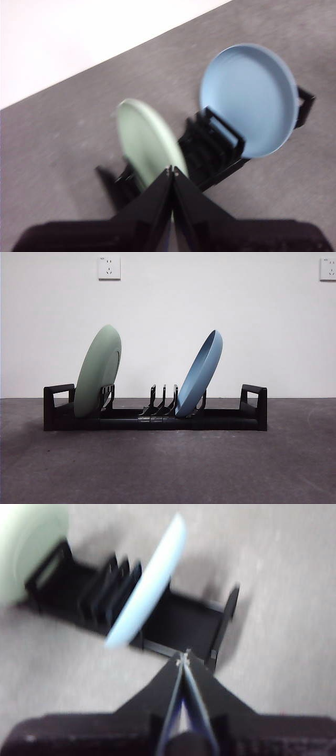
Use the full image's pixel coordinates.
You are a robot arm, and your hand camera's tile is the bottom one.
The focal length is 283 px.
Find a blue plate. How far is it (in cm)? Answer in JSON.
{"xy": [148, 588], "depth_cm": 29.7}
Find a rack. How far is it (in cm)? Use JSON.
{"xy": [185, 614], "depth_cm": 47.5}
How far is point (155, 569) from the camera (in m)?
0.295
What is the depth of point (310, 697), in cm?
40.1
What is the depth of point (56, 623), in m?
0.477
